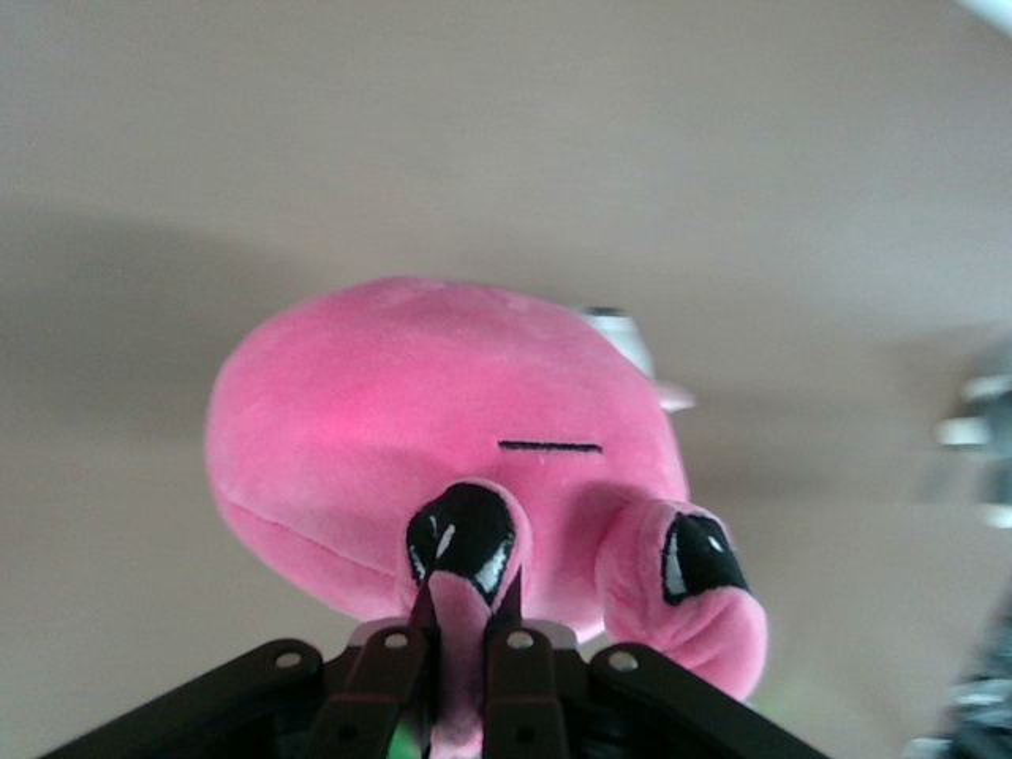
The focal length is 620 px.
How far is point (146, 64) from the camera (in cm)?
40.9
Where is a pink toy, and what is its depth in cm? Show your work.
Pixel: (451, 435)
Edge pixels: (320, 597), (669, 429)
Span in pixels = sqrt((669 - 320)**2 + (597 - 429)**2) = 387 px
True span ~ 12.3 cm
Depth = focal length * true span / span in pixels = 620 * 12.3 / 387 = 19.7 cm
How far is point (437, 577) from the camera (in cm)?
13.4
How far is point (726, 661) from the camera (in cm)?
14.2
